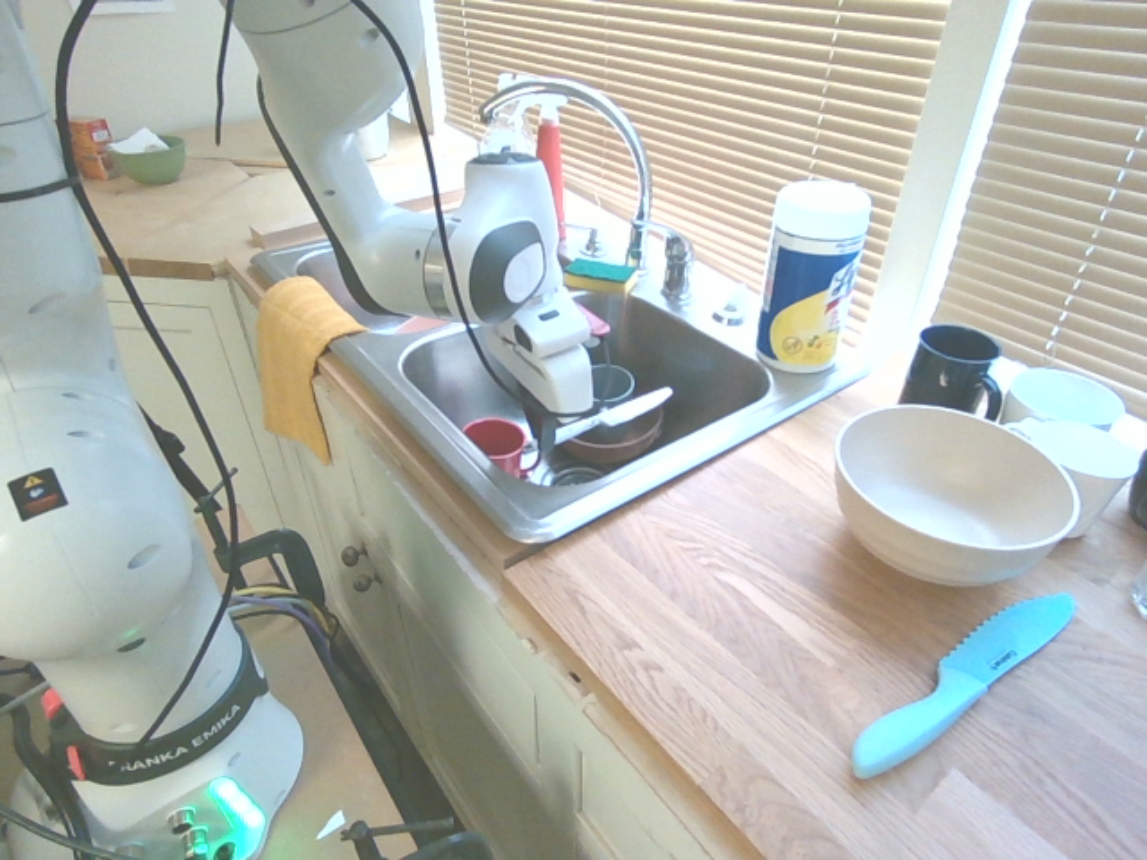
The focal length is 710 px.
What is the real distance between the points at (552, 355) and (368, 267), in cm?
19.2
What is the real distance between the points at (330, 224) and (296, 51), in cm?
20.1
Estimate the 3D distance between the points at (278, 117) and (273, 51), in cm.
8.1
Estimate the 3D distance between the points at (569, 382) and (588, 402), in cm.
3.6
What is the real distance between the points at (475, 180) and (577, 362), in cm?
19.7
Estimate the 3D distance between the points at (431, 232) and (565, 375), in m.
0.189
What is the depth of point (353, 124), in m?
0.472
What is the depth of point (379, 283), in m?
0.634
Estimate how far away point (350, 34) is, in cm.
41.0
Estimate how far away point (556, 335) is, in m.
0.691
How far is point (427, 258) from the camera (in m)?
0.604
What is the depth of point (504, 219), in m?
0.618
